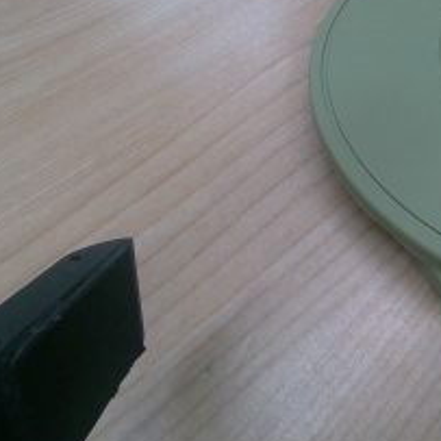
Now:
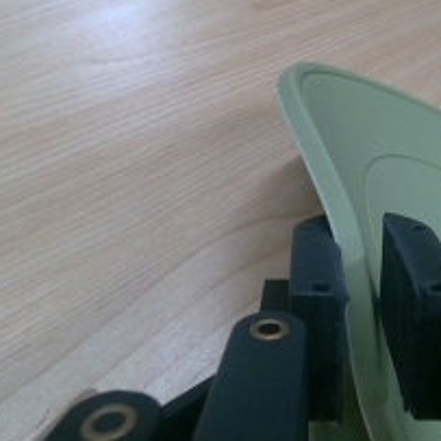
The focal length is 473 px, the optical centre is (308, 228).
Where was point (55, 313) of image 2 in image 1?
[157, 119]
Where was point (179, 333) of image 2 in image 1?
[261, 123]
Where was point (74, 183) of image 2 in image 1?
[169, 30]
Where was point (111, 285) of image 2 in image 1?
[202, 95]
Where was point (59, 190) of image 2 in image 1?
[157, 36]
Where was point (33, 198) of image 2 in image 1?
[138, 45]
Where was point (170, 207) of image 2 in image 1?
[250, 34]
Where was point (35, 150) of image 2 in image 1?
[138, 13]
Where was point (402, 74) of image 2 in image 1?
out of view
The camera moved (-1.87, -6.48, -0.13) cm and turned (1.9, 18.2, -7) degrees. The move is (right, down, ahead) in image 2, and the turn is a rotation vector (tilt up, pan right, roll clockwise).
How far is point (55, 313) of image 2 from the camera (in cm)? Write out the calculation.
Match in image 1: (157, 119)
Lens distortion: small
With the camera's turn undone = (157, 119) rotated by (-1.9, -18.2, 7) degrees = (-14, 88)
Disparity in y = 88 − 313 = -225 px
Pixels from centre = 88 − 228 = -140 px
Depth = (focal length × move down − pixels from centre × move ahead) / disparity = (473 × (-6.48) − (-140) × (-0.13)) / (-225) = (-3065.04 − 18.2) / (-225) = -3083.24 / (-225) = 13.7 cm
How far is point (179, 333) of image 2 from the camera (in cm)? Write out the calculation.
Match in image 1: (261, 123)
Lens distortion: small
With the camera's turn undone = (261, 123) rotated by (-1.9, -18.2, 7) degrees = (114, 116)
Disparity in y = 116 − 333 = -217 px
Pixels from centre = 116 − 228 = -112 px
Depth = (focal length × move down − pixels from centre × move ahead) / disparity = (473 × (-6.48) − (-112) × (-0.13)) / (-217) = (-3065.04 − 14.56) / (-217) = -3079.6 / (-217) = 14.2 cm
